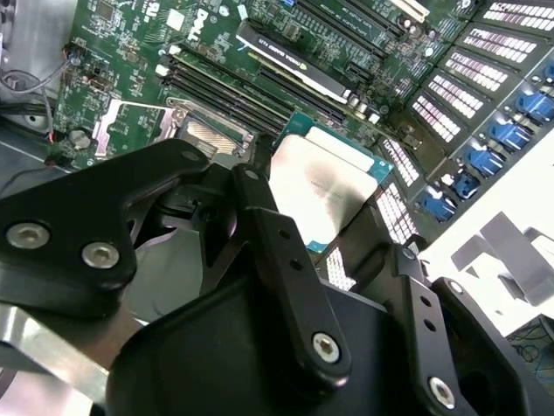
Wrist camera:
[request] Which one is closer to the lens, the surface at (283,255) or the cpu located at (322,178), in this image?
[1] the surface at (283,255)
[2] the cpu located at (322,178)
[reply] [1] the surface at (283,255)
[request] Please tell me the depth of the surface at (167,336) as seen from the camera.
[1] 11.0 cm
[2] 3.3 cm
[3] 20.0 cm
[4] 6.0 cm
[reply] [4] 6.0 cm
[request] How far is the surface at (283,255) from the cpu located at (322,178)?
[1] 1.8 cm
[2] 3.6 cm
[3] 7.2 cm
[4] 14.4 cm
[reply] [3] 7.2 cm
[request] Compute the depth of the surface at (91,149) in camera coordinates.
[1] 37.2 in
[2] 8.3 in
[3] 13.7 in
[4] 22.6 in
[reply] [3] 13.7 in
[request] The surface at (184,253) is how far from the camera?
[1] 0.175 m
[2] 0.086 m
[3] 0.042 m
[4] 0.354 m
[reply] [4] 0.354 m
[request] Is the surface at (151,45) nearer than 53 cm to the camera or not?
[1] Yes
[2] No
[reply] [1] Yes
